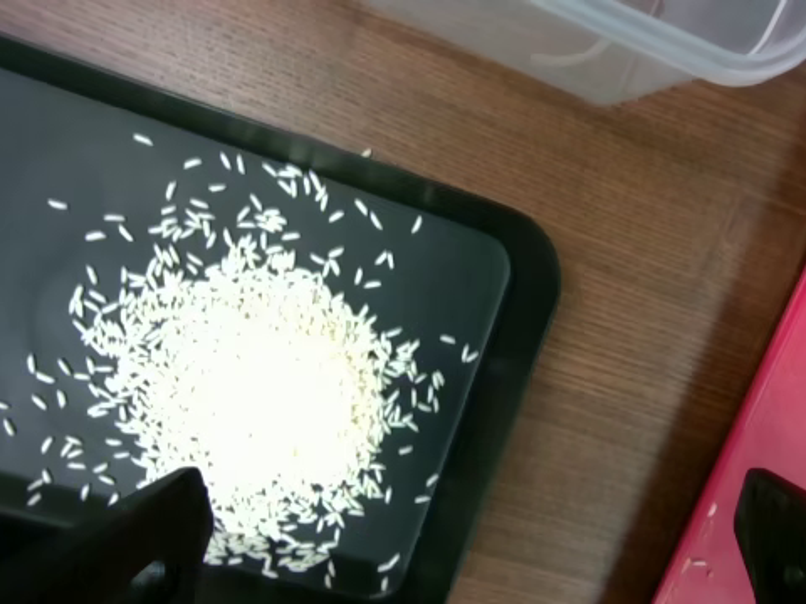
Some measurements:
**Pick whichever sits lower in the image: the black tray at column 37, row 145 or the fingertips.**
the fingertips

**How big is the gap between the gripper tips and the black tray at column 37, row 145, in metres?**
0.203 m

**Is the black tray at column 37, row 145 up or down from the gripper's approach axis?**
up

